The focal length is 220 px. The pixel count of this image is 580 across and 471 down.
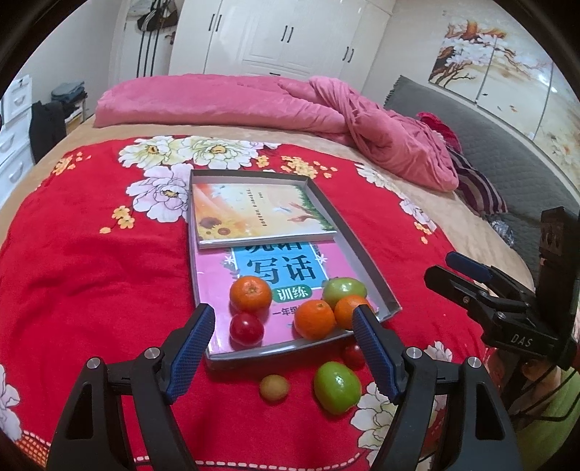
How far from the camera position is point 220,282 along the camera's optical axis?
0.775 ft

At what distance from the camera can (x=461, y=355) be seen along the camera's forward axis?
239mm

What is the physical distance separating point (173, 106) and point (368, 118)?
624mm

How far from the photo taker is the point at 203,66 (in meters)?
1.80

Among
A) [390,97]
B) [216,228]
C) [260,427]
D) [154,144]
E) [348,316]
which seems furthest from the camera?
[390,97]

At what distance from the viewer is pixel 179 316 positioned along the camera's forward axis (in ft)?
0.63

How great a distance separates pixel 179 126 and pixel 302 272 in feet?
1.91

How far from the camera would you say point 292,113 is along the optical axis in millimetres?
701

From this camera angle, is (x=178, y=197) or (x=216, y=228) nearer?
(x=216, y=228)

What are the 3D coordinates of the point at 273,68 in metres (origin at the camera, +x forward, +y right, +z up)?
(2.068, -0.180, 1.929)

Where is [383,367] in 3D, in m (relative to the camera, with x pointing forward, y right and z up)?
(0.071, 0.037, -0.050)

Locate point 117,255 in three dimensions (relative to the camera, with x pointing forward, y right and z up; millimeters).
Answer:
(209, -205, -21)

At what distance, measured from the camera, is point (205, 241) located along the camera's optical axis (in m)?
0.26

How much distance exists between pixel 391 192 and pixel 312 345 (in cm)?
47.8

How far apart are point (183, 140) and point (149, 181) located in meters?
0.18

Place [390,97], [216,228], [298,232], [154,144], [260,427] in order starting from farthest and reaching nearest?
[390,97], [154,144], [298,232], [216,228], [260,427]

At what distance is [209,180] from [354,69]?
2.96 m

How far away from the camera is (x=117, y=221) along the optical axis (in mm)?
236

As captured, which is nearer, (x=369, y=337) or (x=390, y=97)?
(x=369, y=337)

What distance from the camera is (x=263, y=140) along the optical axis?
1.973ft

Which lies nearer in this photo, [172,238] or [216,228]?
[172,238]

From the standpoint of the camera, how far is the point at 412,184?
29.12 inches

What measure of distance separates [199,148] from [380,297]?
0.45 metres
